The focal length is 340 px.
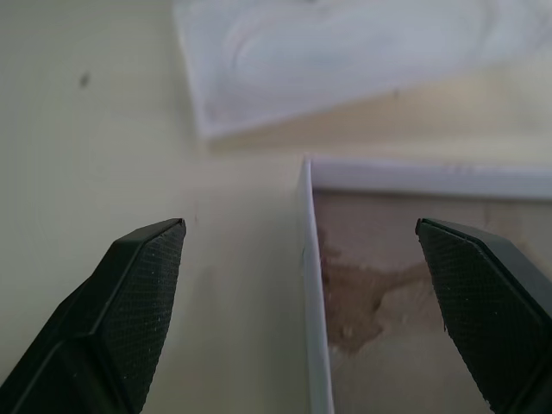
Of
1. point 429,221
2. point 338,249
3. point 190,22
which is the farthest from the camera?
point 190,22

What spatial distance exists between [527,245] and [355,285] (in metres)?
0.080

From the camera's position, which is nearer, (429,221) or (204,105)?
(429,221)

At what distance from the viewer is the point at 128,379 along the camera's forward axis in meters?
0.062

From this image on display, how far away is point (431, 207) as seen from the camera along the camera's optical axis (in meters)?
0.143

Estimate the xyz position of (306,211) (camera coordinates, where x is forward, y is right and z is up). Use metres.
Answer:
(0.124, 0.013, -0.002)

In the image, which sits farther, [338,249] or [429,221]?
[338,249]

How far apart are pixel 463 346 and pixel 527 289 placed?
2.4cm

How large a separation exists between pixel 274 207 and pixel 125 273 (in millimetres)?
76

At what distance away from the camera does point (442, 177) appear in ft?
0.468

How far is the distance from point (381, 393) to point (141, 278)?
0.082 m

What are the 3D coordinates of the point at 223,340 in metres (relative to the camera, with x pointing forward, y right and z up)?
(0.104, -0.015, -0.041)

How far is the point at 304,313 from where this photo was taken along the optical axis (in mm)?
116

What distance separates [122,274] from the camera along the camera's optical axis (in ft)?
0.212

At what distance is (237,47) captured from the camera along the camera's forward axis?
7.06 inches

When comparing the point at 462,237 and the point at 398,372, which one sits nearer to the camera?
the point at 462,237

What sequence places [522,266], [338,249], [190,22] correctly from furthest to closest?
[190,22] → [338,249] → [522,266]

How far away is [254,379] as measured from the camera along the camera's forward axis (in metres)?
0.101

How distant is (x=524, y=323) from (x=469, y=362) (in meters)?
0.021

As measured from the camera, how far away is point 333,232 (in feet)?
0.432

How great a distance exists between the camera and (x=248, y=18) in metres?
0.193

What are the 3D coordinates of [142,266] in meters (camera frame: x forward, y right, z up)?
(0.071, -0.027, -0.013)

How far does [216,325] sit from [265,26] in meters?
0.163
